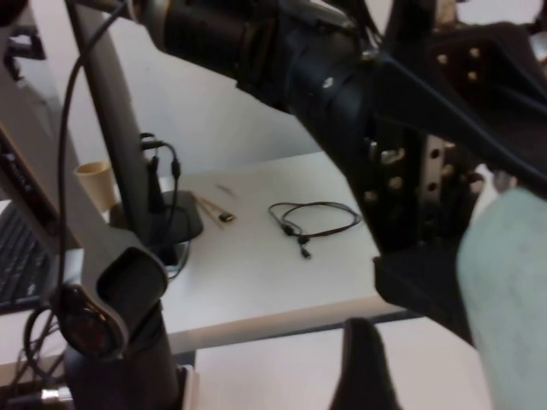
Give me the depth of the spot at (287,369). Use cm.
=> 58.1 cm.
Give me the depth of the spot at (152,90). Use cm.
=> 158.1 cm.
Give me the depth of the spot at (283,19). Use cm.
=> 30.3 cm.
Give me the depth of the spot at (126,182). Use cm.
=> 69.4 cm.
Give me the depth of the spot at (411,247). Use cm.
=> 22.7 cm.
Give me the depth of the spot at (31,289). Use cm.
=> 79.2 cm.
